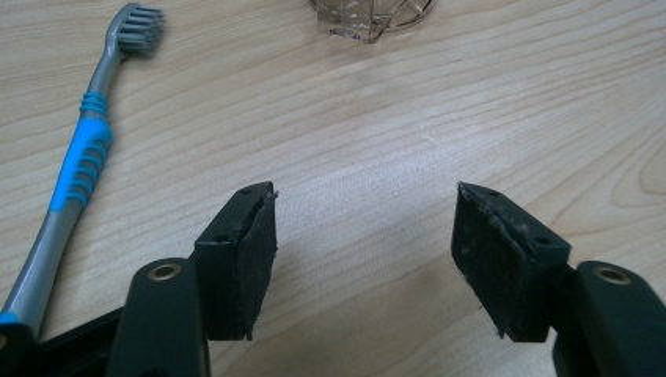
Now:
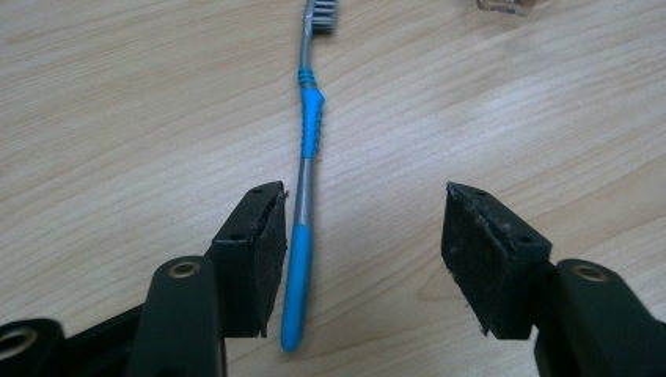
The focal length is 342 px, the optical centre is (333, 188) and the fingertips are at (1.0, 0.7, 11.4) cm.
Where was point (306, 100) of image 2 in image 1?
[78, 132]
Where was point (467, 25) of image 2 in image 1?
[315, 53]
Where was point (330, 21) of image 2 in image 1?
[141, 39]
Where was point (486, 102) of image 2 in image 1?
[324, 141]
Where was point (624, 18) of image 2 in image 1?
[485, 53]
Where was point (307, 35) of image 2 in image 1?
[108, 54]
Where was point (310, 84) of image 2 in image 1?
[93, 112]
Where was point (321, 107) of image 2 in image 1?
[105, 143]
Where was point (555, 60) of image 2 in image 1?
[410, 94]
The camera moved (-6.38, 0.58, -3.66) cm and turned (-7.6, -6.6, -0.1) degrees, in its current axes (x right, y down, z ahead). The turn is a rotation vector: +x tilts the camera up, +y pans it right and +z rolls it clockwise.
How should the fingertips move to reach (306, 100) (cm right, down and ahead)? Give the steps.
Same point in image 1: (78, 132)
Lens distortion: small
Corrected for the turn = (78, 132) rotated by (7.6, 6.6, 0.1) degrees = (128, 90)
Disparity in x = 128 − 306 = -178 px
Pixels from centre = 128 − 333 = -205 px
Depth = (focal length × move right − pixels from centre × move ahead) ÷ disparity = (342 × (-6.38) − (-205) × (-3.66)) ÷ (-178) = (-2181.96 − 750.3) ÷ (-178) = -2932.26 ÷ (-178) = 16.5 cm
Right of the camera = (x − centre x) × depth ÷ focal length = (306 − 333) × 16.5 ÷ 342 = -1.3 cm
Down from the camera = (y − centre y) × depth ÷ focal length = (100 − 188) × 16.5 ÷ 342 = -4.2 cm
From the fingertips = (right, down, depth) − fingertips = (-1.3, -4.2, 16.5) − (1.0, 0.7, 11.4) = (-2.3, -4.9, 5.1) cm
If I closed now, would that point be between the fingertips? no
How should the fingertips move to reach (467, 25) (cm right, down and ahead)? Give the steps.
Same point in image 1: (315, 53)
Lens distortion: small
Corrected for the turn = (315, 53) rotated by (7.6, 6.6, 0.1) degrees = (355, -3)
Disparity in x = 355 − 467 = -112 px
Pixels from centre = 355 − 333 = 22 px
Depth = (focal length × move right − pixels from centre × move ahead) ÷ disparity = (342 × (-6.38) − 22 × (-3.66)) ÷ (-112) = (-2181.96 − (-80.52)) ÷ (-112) = -2101.44 ÷ (-112) = 18.8 cm
Right of the camera = (x − centre x) × depth ÷ focal length = (467 − 333) × 18.8 ÷ 342 = 7.4 cm
Down from the camera = (y − centre y) × depth ÷ focal length = (25 − 188) × 18.8 ÷ 342 = -9.0 cm
From the fingertips = (right, down, depth) − fingertips = (7.4, -9.0, 18.8) − (1.0, 0.7, 11.4) = (6.4, -9.7, 7.4) cm
If I closed now, would that point be between the fingertips? no
